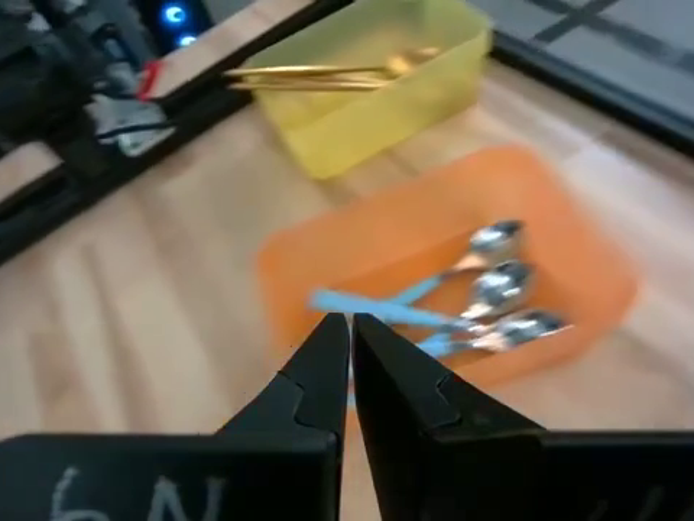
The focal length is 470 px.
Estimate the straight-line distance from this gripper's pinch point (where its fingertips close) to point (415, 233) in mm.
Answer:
237

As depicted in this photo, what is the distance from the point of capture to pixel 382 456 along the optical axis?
0.08 m

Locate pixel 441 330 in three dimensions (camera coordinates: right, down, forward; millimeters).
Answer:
(59, 44, 301)

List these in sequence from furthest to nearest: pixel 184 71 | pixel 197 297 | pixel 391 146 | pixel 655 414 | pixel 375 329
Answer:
1. pixel 184 71
2. pixel 391 146
3. pixel 197 297
4. pixel 655 414
5. pixel 375 329

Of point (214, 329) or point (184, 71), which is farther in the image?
point (184, 71)

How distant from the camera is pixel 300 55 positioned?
0.43 metres

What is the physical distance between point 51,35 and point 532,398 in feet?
1.60

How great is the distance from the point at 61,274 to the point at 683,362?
484 mm

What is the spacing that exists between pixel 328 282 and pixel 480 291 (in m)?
0.10

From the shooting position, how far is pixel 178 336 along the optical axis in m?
0.36

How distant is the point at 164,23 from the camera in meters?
1.70

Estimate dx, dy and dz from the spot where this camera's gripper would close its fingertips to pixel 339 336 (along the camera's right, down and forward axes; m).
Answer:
(-0.004, -0.003, -0.020)

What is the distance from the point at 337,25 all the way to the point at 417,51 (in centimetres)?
8.0

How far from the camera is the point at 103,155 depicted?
17.83 inches

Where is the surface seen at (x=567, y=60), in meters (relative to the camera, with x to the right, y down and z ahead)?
(0.182, -0.167, 0.401)

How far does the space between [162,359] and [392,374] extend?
317 mm

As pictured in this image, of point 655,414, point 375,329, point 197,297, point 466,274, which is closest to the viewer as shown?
point 375,329

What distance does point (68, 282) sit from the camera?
0.42 meters

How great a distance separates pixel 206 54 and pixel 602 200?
1.578ft

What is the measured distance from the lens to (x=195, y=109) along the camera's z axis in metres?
0.49

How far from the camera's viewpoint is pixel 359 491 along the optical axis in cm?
27.2

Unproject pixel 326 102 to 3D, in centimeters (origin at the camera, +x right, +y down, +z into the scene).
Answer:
(-2.1, -15.4, 45.5)

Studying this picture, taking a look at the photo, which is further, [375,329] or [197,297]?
[197,297]

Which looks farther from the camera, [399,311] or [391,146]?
[391,146]

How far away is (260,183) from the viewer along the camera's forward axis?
16.90 inches

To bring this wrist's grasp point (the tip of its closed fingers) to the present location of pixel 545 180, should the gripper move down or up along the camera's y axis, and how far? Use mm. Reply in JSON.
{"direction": "up", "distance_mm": 66}

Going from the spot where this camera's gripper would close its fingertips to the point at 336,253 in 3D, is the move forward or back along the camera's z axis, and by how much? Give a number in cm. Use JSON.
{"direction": "forward", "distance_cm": 21.7}
